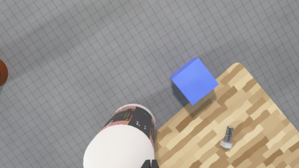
The bottle @ (119, 150) or pixel (162, 119), farther from camera?
(A) the bottle @ (119, 150)
(B) pixel (162, 119)
Answer: (B)
Pixel (25, 84) is it farther from camera than the block @ (194, 80)?
(A) Yes
(B) No
Answer: (A)
Measure the straight-line distance from the bolt @ (228, 138) to the block @ (194, 80).
(A) 22.2cm
(B) 96.7cm
(C) 46.3cm
(D) 10.6cm
Answer: (D)
Give me the depth of the bolt @ (228, 138).
(A) 14.1cm
(B) 30.5cm
Answer: (B)
What's the depth to pixel (202, 89)?
(A) 27.0cm
(B) 14.0cm
Answer: (A)
Range to pixel (62, 43)?
(A) 31.3cm
(B) 65.1cm
(C) 21.8cm
(D) 45.2cm
Answer: (A)
depth from camera for pixel (58, 140)
(A) 47.7cm
(B) 33.0cm
Answer: (B)
